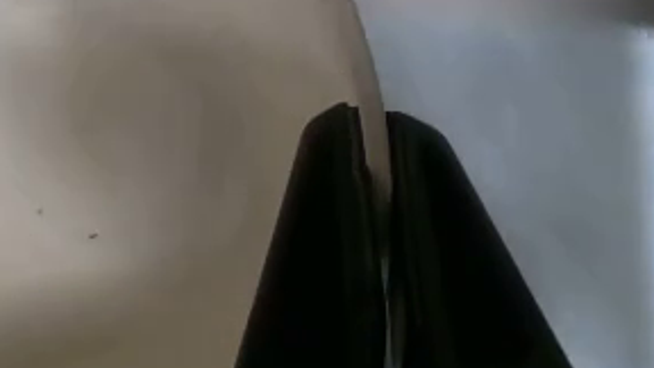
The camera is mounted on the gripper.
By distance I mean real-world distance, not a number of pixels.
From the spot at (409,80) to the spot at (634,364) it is 29.4 cm.
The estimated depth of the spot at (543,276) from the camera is 61.6 cm.
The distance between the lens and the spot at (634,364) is 61.3 cm.
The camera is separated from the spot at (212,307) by 17.3 cm.
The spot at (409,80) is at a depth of 61.7 cm.
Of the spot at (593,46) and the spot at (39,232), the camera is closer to the spot at (39,232).
